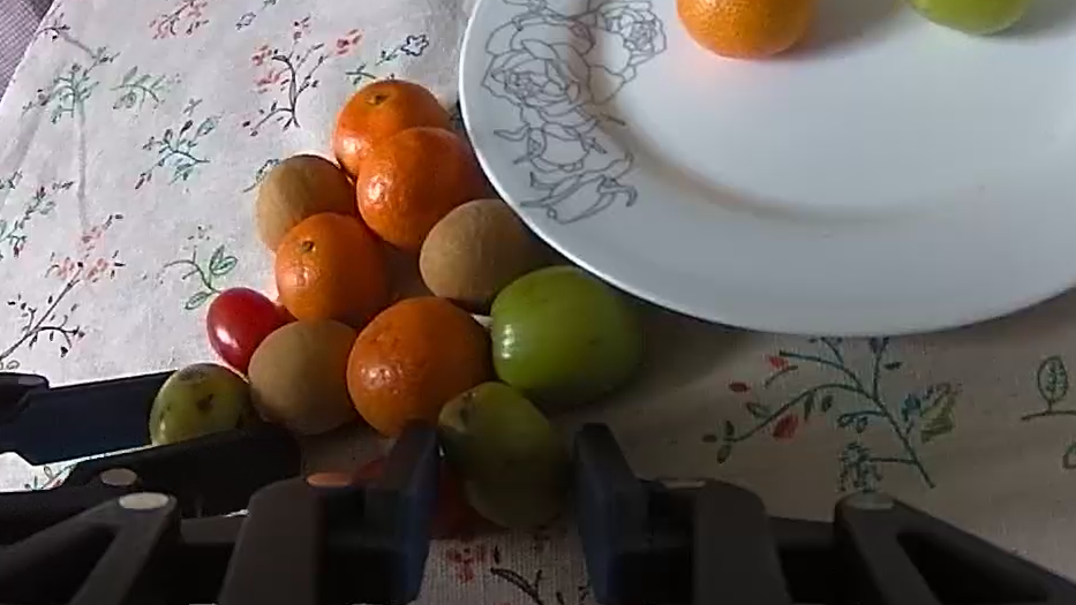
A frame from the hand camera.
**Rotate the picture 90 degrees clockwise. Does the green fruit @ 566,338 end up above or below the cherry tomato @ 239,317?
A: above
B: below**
B

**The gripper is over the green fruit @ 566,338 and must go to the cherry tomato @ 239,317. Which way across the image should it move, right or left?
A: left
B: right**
A

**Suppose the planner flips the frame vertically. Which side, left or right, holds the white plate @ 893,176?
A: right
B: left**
A

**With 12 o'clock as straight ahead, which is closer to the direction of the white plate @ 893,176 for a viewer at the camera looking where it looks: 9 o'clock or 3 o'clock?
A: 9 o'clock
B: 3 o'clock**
B

